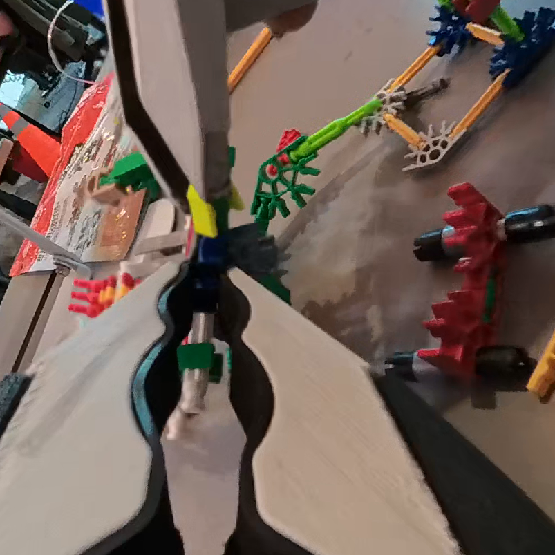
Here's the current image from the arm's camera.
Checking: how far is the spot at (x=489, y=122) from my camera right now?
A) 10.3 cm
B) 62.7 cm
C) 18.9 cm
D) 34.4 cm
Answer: C
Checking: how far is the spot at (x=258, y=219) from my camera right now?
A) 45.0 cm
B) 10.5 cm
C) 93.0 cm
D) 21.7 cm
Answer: D
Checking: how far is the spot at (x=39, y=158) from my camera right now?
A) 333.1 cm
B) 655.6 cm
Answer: A
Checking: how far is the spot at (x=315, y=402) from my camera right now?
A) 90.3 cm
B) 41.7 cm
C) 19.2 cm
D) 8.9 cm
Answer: D
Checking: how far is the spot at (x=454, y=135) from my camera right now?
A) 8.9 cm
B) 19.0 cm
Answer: B
